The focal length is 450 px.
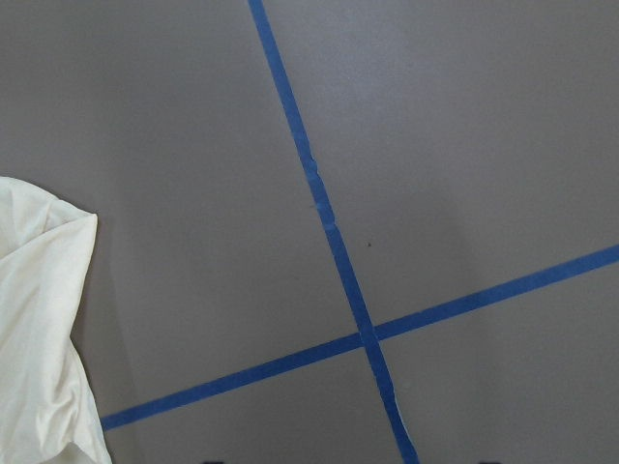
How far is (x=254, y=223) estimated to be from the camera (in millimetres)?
318

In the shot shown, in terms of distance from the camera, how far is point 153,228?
329 millimetres

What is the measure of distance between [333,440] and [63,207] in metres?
0.255

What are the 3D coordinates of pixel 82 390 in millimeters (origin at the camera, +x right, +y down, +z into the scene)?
(-157, 110, 307)

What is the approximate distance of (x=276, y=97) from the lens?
1.075 feet

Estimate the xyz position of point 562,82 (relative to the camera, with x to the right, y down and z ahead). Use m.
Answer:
(0.168, -0.099, 0.297)

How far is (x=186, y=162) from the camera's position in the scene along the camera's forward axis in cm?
33.2

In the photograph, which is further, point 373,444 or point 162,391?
point 162,391

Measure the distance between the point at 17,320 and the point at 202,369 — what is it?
141 mm

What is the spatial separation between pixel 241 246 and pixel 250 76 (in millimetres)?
127

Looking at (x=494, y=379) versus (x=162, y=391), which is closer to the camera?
(x=494, y=379)

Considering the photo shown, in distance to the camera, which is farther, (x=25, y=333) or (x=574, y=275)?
(x=25, y=333)

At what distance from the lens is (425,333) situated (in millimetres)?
291

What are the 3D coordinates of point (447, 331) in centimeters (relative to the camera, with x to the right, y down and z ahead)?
(8.8, 6.5, 28.9)

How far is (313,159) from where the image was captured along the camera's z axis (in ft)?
1.040

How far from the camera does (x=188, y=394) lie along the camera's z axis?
1.014ft

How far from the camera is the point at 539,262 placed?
286 mm

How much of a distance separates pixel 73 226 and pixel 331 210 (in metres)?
0.187

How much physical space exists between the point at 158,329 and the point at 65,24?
0.260 meters

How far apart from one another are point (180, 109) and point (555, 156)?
26.6cm

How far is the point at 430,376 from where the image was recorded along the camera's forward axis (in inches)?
11.30
